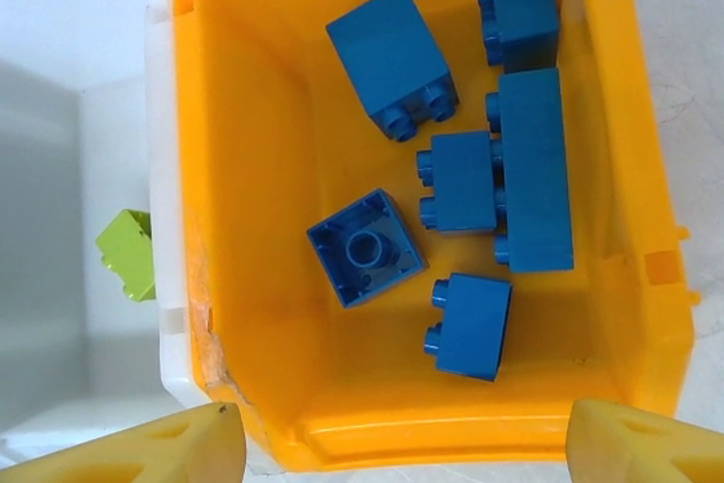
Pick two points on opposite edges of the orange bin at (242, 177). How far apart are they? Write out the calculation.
Physical span ~ 12.0 cm
Opposite edges: (183, 194), (664, 171)
Span in the image = sqrt((664 - 183)**2 + (194 - 171)**2) = 482 px
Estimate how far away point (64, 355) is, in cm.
22.0
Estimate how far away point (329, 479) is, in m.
0.207
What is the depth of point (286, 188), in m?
0.186
